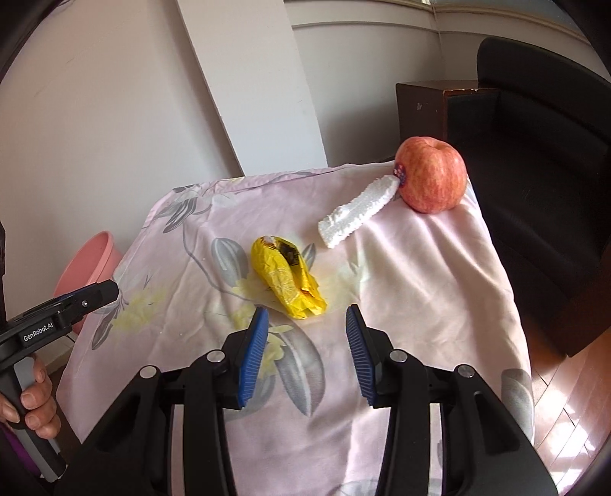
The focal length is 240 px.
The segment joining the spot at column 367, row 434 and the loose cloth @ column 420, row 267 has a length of 139 mm.
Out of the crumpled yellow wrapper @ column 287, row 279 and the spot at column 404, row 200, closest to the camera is the crumpled yellow wrapper @ column 287, row 279.
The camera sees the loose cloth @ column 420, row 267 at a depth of 186 mm.
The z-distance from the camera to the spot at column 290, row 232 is 259 mm.
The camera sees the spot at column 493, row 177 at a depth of 467 mm.
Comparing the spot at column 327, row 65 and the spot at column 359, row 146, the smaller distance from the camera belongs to the spot at column 327, row 65.
